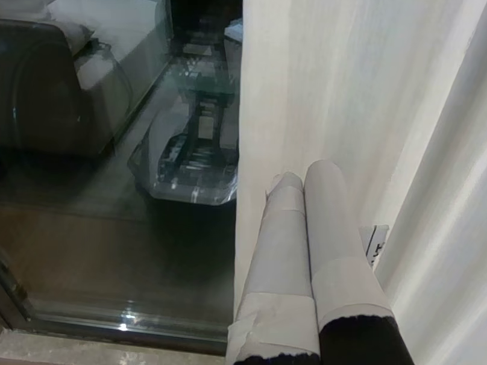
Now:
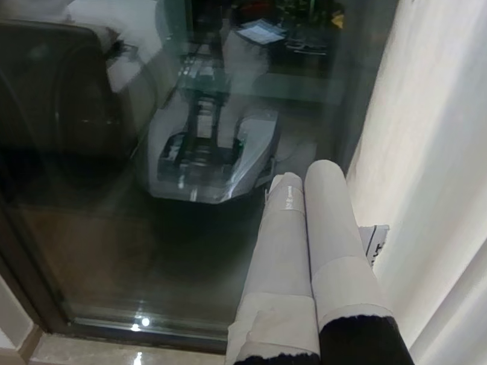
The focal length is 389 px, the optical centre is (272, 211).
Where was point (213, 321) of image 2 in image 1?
[170, 320]
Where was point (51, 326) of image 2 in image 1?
[11, 321]
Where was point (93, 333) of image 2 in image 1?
[53, 330]
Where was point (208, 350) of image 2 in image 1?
[167, 349]
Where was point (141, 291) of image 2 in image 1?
[95, 288]
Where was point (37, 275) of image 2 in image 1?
out of view
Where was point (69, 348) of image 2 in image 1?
[29, 344]
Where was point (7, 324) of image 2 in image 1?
out of view
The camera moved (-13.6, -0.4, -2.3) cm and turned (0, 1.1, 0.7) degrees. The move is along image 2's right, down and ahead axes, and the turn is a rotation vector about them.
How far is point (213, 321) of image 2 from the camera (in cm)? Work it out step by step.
In image 1: (170, 320)
Lens distortion: small
With the camera's turn undone = (170, 320) rotated by (0, -1.1, -0.7) degrees = (163, 322)
Shift in x = 163 - 213 = -50 px
Pixels from centre = 163 - 272 = -109 px
Depth = (focal length × move right - pixels from centre × move ahead) / shift = (389 × (-13.6) - (-109) × (-2.3)) / (-50) = (-5290.4 - 250.7) / (-50) = -5541.1 / (-50) = 110.8 cm
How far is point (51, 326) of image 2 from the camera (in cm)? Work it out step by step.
In image 1: (11, 321)
Lens distortion: small
With the camera's turn undone = (11, 321) rotated by (0, -1.1, -0.7) degrees = (1, 326)
Shift in x = 1 - 51 = -50 px
Pixels from centre = 1 - 272 = -271 px
Depth = (focal length × move right - pixels from centre × move ahead) / shift = (389 × (-13.6) - (-271) × (-2.3)) / (-50) = (-5290.4 - 623.3) / (-50) = -5913.7 / (-50) = 118.3 cm
